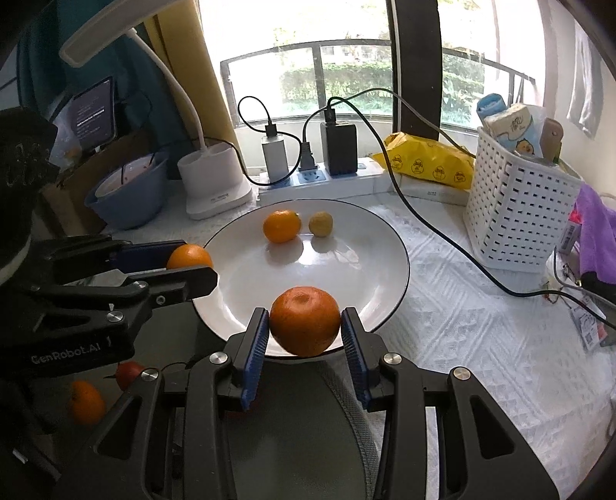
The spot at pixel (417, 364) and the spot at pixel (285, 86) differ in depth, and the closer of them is the spot at pixel (417, 364).
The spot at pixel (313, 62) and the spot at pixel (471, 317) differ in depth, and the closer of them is the spot at pixel (471, 317).
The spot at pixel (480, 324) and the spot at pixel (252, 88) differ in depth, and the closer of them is the spot at pixel (480, 324).
